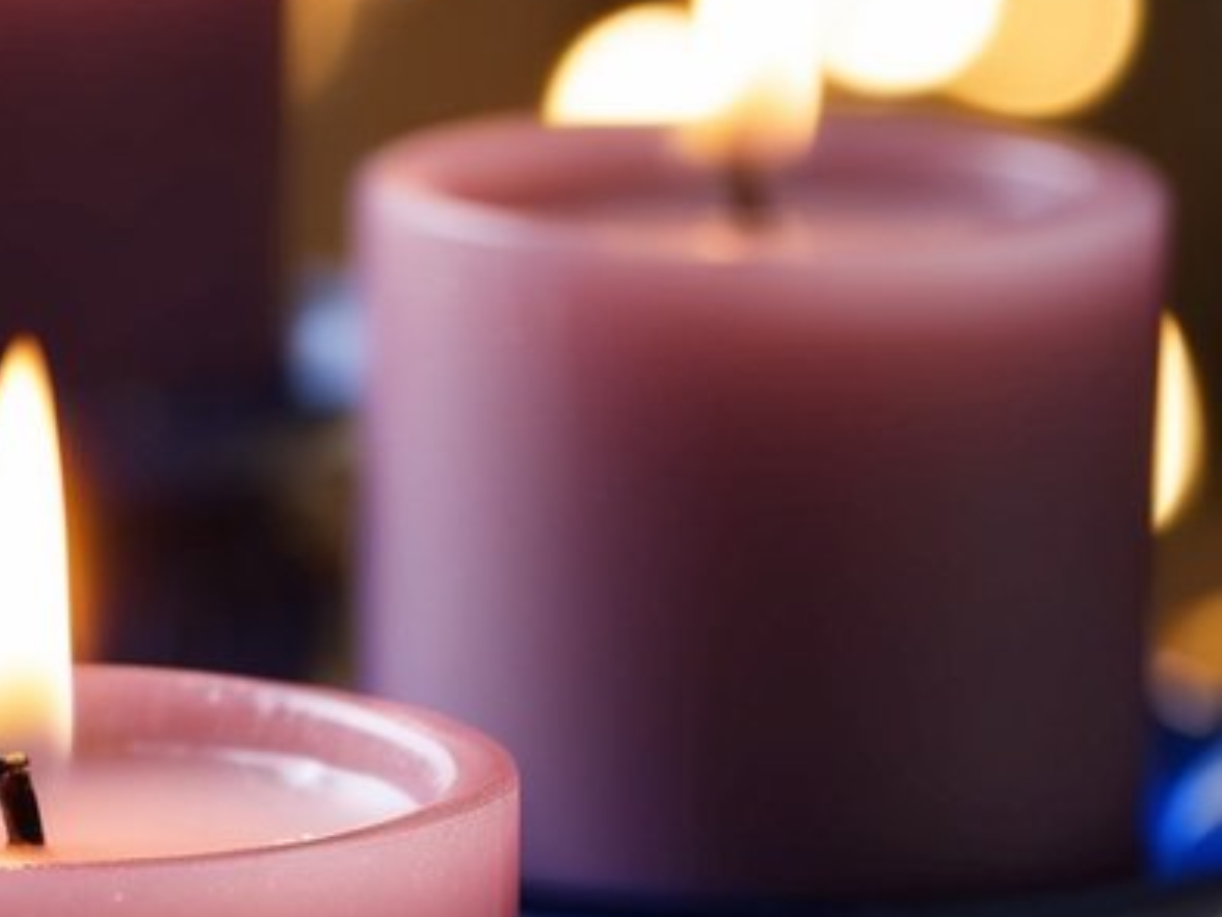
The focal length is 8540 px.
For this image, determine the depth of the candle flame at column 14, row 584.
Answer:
The candle flame at column 14, row 584 sits about 62.7 centimetres away.
